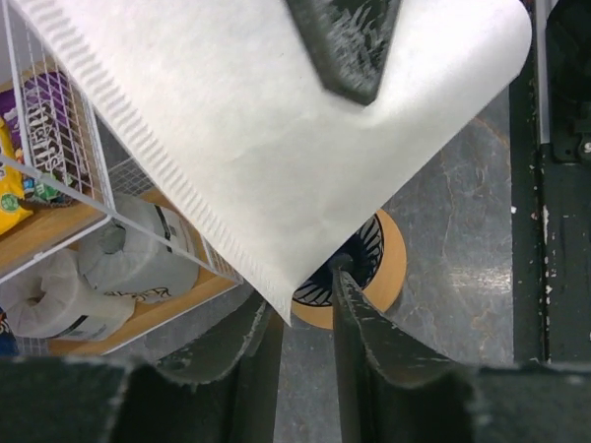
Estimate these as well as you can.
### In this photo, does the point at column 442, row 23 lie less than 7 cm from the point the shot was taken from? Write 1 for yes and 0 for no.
0

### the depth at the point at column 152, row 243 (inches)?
18.4 in from the camera.

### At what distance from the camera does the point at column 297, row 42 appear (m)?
Depth: 0.102 m.

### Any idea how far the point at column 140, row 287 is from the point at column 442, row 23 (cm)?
Somewhere around 44.9 cm.

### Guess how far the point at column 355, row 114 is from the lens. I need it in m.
Depth: 0.110 m.

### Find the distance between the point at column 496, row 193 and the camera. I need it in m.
Maybe 0.489 m.

